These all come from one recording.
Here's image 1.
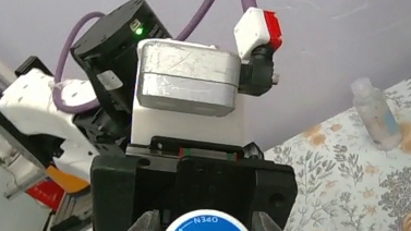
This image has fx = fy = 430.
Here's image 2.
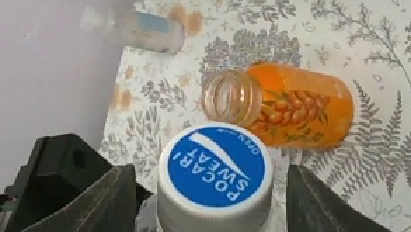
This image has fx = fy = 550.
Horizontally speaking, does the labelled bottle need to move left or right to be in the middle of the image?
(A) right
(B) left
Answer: (A) right
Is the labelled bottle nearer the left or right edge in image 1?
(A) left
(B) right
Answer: (B) right
